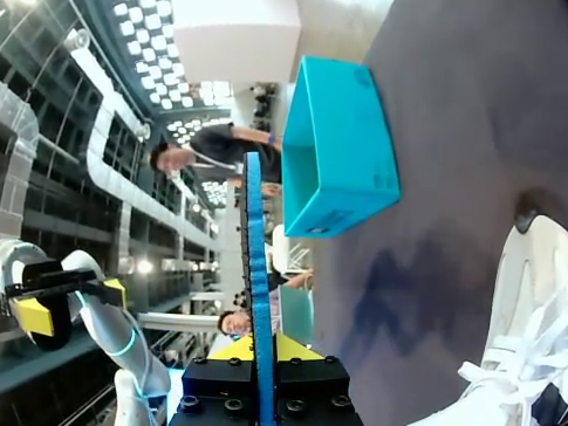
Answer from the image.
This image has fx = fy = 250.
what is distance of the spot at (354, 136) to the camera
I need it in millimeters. It's 373 mm away.
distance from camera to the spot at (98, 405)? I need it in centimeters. Maybe 347.2 cm.
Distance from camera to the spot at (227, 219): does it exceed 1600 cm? no
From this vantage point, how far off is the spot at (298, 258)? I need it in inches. It's roughly 97.0 in from the lens.
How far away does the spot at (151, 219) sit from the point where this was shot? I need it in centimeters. Around 667.0 cm.
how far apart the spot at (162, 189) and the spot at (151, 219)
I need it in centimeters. roughly 105.4 cm
